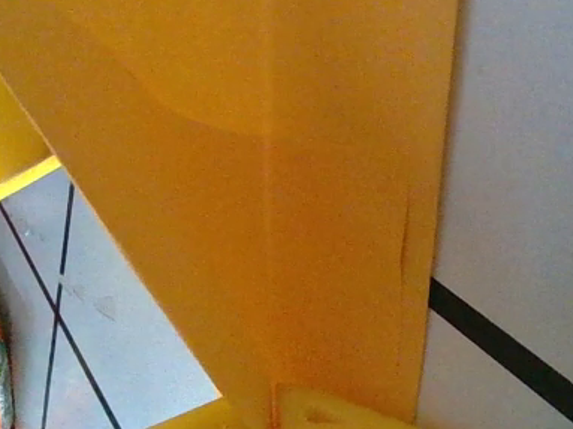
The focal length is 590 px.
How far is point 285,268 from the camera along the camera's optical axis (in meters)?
0.095

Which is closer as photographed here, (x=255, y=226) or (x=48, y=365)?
(x=255, y=226)

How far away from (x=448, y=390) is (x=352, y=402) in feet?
0.043

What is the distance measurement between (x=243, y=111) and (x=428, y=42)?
0.100ft

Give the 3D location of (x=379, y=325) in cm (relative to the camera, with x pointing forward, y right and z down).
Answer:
(8.5, 1.3, 1.6)

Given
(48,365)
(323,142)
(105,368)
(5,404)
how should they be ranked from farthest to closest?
1. (5,404)
2. (48,365)
3. (105,368)
4. (323,142)

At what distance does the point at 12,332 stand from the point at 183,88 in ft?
0.684

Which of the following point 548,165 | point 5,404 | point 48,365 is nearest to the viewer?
point 548,165

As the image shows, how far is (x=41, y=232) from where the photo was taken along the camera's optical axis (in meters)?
0.210

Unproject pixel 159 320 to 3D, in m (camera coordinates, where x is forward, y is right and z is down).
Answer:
(0.143, -0.031, 0.026)

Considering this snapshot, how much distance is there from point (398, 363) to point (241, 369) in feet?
0.077

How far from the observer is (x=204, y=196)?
8.9cm

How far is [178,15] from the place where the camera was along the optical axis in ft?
0.280

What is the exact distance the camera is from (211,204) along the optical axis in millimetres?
90

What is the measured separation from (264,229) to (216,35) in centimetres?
3.1

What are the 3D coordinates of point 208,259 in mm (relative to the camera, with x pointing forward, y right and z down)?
(90, -12, 7)

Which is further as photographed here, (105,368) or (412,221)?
(105,368)

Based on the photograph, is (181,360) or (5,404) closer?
(181,360)

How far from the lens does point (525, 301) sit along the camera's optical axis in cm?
7.0

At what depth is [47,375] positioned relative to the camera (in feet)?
0.718

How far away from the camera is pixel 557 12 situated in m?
0.064

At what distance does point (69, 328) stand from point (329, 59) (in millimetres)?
149

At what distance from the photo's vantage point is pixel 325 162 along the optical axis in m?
0.088
